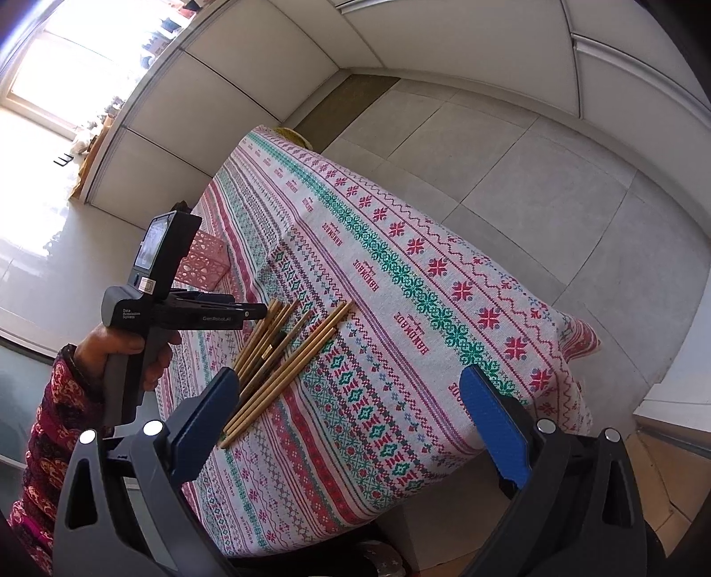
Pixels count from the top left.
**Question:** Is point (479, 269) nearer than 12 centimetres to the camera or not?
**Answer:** no

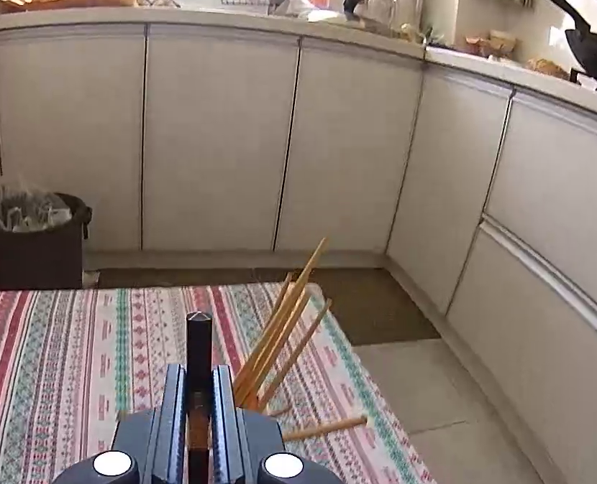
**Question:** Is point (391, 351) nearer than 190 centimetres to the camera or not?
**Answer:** yes

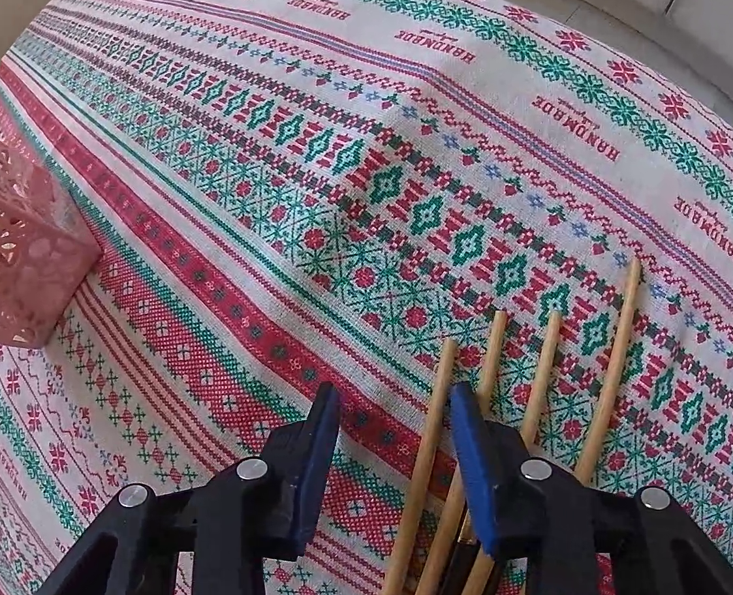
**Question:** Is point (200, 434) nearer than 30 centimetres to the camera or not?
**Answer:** yes

